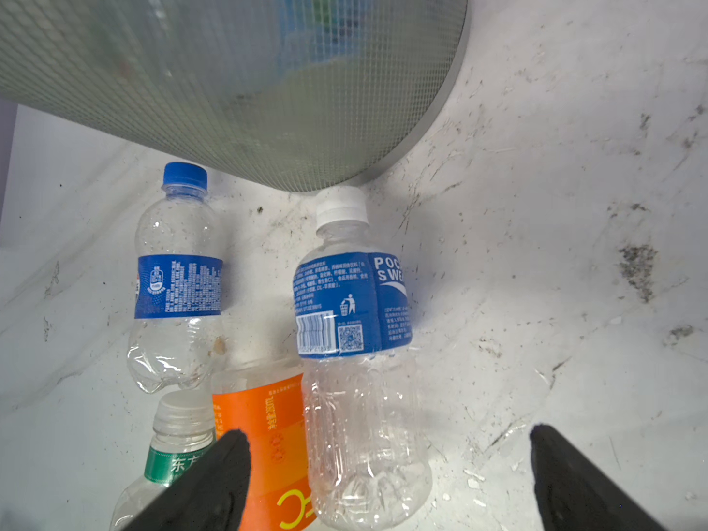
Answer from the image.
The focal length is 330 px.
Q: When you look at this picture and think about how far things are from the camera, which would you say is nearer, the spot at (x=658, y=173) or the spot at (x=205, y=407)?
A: the spot at (x=658, y=173)
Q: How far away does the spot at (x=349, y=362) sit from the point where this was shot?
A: ~168 mm
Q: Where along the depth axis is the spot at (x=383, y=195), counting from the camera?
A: ~224 mm
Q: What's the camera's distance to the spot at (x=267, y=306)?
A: ~266 mm
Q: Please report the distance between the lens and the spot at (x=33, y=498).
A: ~407 mm
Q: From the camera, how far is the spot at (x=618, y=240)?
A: ~156 mm
